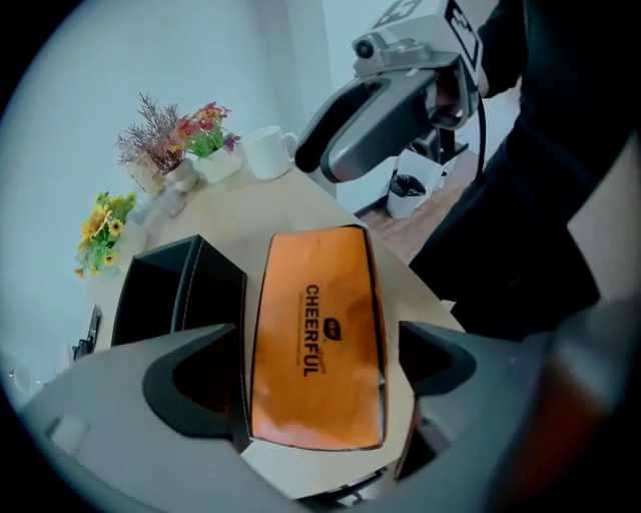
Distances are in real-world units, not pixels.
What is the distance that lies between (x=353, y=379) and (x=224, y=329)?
7.5 centimetres

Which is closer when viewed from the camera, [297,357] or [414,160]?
[297,357]

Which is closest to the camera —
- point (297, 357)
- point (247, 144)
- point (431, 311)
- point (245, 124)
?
point (297, 357)

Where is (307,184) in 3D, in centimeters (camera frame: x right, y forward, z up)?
(-2.2, 26.7, 12.9)

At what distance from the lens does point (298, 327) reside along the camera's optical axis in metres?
0.082

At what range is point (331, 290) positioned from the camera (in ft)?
0.301

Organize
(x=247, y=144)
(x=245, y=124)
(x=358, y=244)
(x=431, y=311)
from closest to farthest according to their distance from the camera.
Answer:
(x=358, y=244), (x=431, y=311), (x=247, y=144), (x=245, y=124)

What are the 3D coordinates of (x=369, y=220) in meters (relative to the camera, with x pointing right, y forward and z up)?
(0.433, 1.265, 0.287)

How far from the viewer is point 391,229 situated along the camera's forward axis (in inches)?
47.65

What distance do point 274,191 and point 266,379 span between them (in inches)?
11.08

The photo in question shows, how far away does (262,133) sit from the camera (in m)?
0.235

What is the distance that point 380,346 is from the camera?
7.4 centimetres

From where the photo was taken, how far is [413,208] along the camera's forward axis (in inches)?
45.03

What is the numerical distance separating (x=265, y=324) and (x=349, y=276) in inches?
2.38

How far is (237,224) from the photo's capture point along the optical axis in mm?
240

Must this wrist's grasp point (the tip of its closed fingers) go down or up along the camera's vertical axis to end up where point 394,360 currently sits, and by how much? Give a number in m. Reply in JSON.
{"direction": "down", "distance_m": 0.053}

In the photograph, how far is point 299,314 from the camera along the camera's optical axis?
86 mm

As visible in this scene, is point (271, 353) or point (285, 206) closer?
point (271, 353)

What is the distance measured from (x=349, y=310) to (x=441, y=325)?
130 millimetres

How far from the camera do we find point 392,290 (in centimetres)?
15.7

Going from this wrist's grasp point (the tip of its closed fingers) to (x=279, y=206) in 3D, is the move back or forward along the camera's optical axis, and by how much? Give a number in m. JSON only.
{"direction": "forward", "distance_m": 0.137}

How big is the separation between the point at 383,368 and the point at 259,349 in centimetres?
7.1

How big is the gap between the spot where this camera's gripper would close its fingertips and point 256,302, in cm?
10.2

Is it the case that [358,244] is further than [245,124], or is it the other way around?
[245,124]

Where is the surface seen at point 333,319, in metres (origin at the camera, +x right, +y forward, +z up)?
(0.008, 0.083, -0.038)

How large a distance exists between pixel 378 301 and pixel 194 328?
0.133 metres

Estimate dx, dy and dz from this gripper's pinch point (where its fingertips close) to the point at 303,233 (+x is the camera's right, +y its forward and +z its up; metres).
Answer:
(-0.020, 0.007, 0.069)
